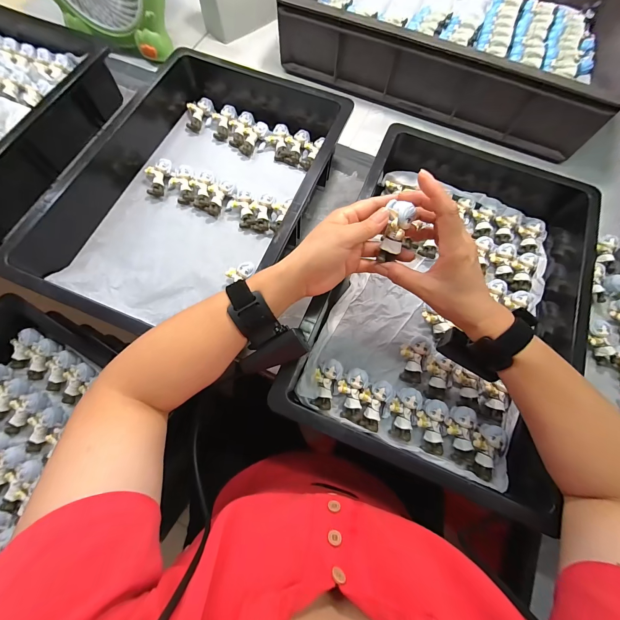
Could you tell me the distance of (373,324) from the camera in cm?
41.5

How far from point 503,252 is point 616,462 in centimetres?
29.0

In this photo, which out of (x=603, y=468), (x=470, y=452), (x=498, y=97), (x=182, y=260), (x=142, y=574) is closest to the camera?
(x=142, y=574)

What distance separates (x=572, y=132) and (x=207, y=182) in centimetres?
57.3

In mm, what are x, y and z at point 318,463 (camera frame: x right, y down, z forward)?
(15, 255, 496)

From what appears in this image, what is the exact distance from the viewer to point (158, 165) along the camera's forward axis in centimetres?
45.9

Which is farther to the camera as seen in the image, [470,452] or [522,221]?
[522,221]

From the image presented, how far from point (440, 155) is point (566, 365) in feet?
1.227

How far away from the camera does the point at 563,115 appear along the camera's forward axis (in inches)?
17.95

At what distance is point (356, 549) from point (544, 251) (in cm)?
45.9

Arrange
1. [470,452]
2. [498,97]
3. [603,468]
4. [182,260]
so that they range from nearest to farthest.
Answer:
[603,468], [470,452], [182,260], [498,97]

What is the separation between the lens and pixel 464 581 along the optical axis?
202 mm

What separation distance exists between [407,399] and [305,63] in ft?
1.970

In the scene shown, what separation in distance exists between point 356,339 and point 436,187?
215 millimetres

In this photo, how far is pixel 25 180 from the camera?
428 millimetres

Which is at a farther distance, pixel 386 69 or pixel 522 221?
pixel 386 69

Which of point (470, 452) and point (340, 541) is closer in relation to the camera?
point (340, 541)

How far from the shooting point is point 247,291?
27.2cm

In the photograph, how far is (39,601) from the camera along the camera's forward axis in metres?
0.152

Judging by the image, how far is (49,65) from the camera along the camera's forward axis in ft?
1.599

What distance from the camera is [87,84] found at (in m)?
0.448

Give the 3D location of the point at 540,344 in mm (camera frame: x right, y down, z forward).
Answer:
(216, 32, 280)

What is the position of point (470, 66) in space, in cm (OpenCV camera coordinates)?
(25.1, -38.0, 46.7)
